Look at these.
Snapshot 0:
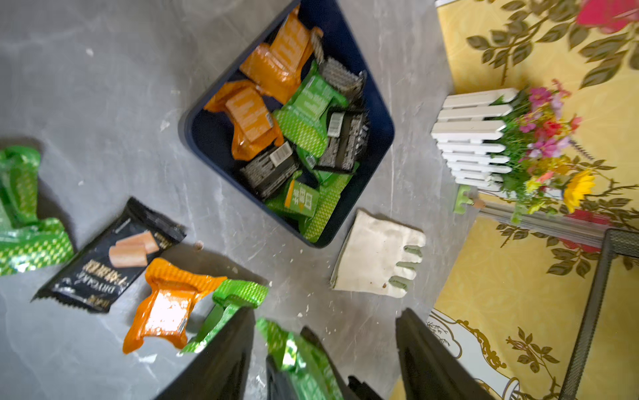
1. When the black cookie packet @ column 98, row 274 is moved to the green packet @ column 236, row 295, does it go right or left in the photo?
Right
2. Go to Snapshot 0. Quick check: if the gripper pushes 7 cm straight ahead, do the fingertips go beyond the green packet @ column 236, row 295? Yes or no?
No
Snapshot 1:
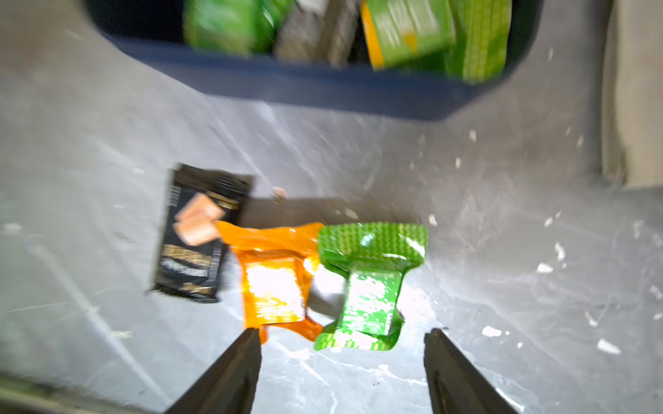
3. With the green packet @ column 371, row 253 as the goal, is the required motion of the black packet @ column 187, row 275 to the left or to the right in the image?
Right
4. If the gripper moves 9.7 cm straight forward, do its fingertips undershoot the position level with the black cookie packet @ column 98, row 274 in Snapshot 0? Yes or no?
No
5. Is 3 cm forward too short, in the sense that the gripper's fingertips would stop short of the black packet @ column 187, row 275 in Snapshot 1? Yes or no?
Yes
